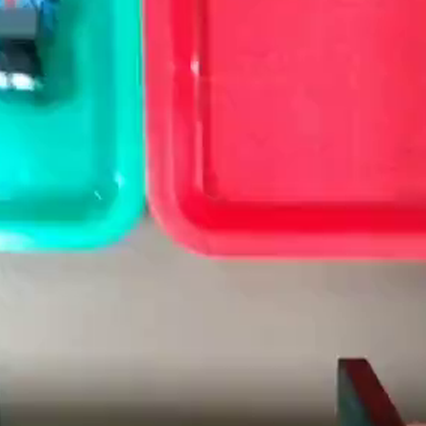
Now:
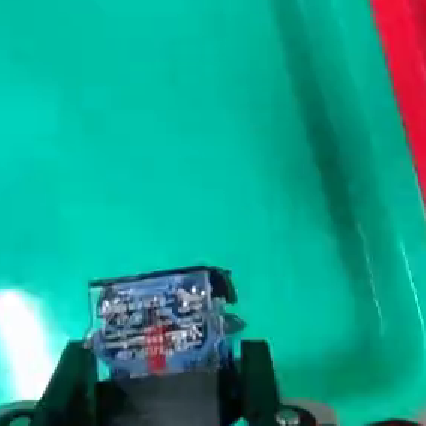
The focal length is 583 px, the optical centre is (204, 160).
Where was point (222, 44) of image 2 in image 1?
out of view
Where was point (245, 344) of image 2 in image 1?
on the gripper
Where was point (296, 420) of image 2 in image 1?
on the gripper
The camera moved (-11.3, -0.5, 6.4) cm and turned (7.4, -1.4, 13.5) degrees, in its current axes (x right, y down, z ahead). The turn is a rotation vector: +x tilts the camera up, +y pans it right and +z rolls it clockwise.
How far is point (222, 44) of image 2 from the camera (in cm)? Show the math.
Same point in image 1: out of view, so can't triangulate
Estimated depth ≈ 27.0 cm
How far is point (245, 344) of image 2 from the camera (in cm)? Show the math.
Same point in image 1: it moves with the camera, so can't triangulate
Estimated depth ≈ 14.3 cm
